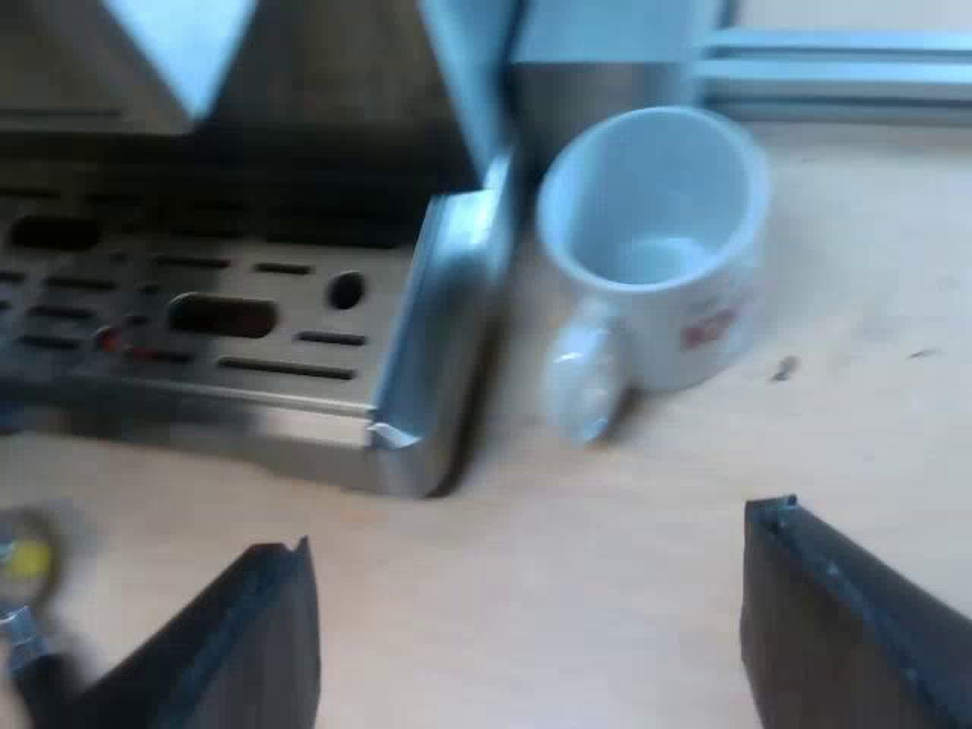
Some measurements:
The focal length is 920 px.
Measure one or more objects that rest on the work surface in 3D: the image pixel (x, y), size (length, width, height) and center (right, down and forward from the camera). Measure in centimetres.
white mug: [655, 216]; [11.6, 8.0, 9.5]; [6.0, -3.3, 39.0] cm

